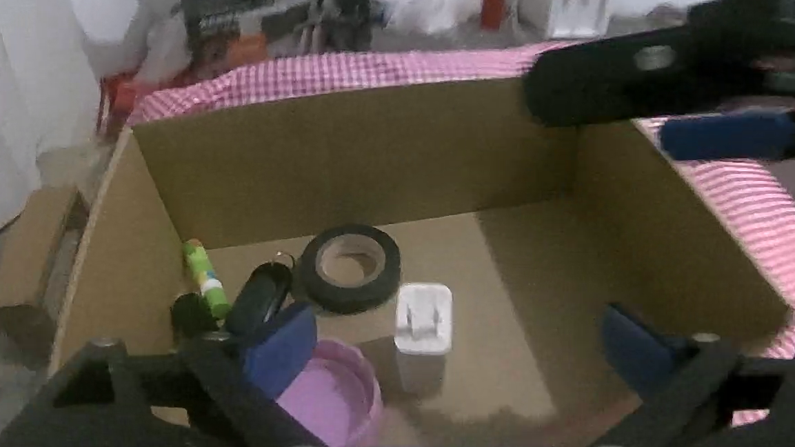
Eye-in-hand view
Operator: Does the cardboard box @ (541, 227) come before or after the image centre in a left-to-right scan?
Options: after | before
Robot: after
Operator: Suppose the robot wants the cardboard box @ (541, 227) to leave its view as fast as possible. Should it rotate the camera right or left?
Options: left | right
Robot: left
Operator: Going by the picture, should the pink checked cloth @ (744, 193) be shifted left or right to make it more off-centre?
Options: right | left
Robot: right
